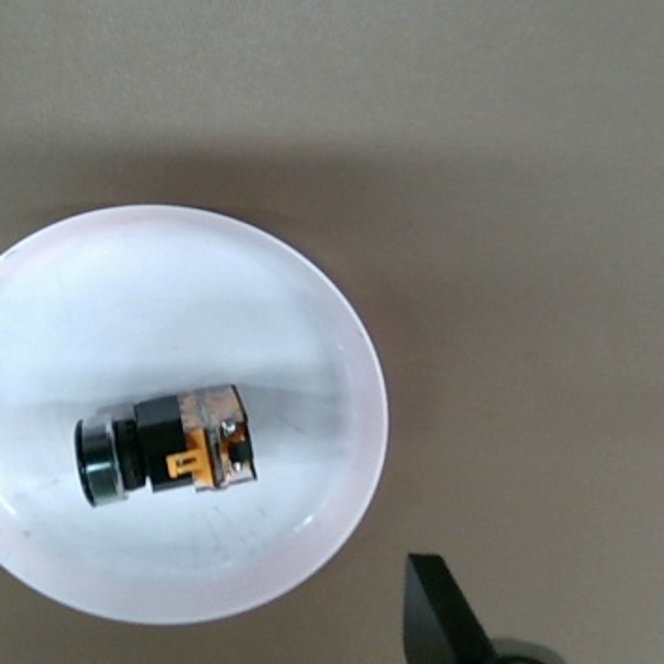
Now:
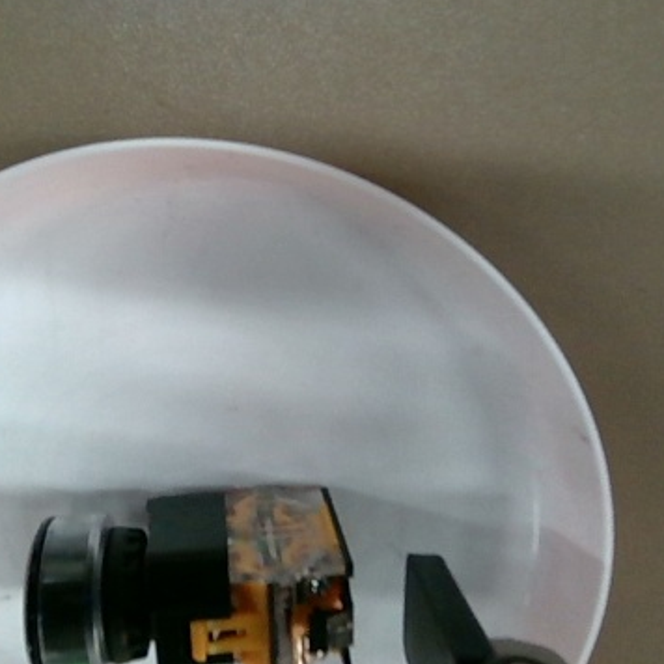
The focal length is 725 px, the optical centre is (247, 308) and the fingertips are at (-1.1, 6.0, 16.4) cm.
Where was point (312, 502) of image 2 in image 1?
[226, 393]
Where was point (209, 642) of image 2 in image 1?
[177, 466]
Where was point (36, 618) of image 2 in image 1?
[85, 469]
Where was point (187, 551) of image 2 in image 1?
[159, 423]
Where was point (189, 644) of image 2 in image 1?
[167, 468]
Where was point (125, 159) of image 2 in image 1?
[99, 218]
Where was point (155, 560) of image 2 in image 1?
[142, 429]
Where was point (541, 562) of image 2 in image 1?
[358, 409]
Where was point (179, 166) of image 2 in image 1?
[129, 218]
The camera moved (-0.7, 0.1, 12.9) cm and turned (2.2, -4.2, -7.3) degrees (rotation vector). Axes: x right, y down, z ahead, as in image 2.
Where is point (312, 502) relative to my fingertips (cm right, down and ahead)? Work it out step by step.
Same point in image 1: (226, 393)
Lens distortion: small
Corrected for the turn = (226, 393) rotated by (-2.2, 4.2, 7.3) degrees = (267, 421)
Shift in y = 421 − 502 = -81 px
Pixels from centre = 421 − 308 = 113 px
Depth = (focal length × move down − pixels from centre × move ahead) ÷ shift = (725 × 0.1 − 113 × 12.9) ÷ (-81) = (72.5 − 1457.7) ÷ (-81) = -1385.2 ÷ (-81) = 17.1 cm
Right of the camera = (x − centre x) × depth ÷ focal length = (312 − 247) × 17.1 ÷ 725 = 1.5 cm
Down from the camera = (y − centre y) × depth ÷ focal length = (502 − 308) × 17.1 ÷ 725 = 4.6 cm
Offset = (right, down, depth) − fingertips = (1.5, 4.6, 17.1) − (-1.1, 6.0, 16.4) = (2.6, -1.4, 0.7) cm
Is that point where the fingertips would close? maybe
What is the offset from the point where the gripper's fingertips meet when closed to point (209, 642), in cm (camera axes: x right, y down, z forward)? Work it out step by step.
Same point in image 1: (177, 466)
Lens distortion: small
Corrected for the turn = (177, 466) rotated by (-2.2, 4.2, 7.3) degrees = (209, 488)
Shift in y = 488 − 642 = -154 px
Pixels from centre = 488 − 308 = 180 px
Depth = (focal length × move down − pixels from centre × move ahead) ÷ shift = (725 × 0.1 − 180 × 12.9) ÷ (-154) = (72.5 − 2322) ÷ (-154) = -2249.5 ÷ (-154) = 14.6 cm
Right of the camera = (x − centre x) × depth ÷ focal length = (209 − 247) × 14.6 ÷ 725 = -0.8 cm
Down from the camera = (y − centre y) × depth ÷ focal length = (642 − 308) × 14.6 ÷ 725 = 6.7 cm
Offset = (right, down, depth) − fingertips = (-0.8, 6.7, 14.6) − (-1.1, 6.0, 16.4) = (0.3, 0.7, -1.8) cm
Is that point where the fingertips would close? yes
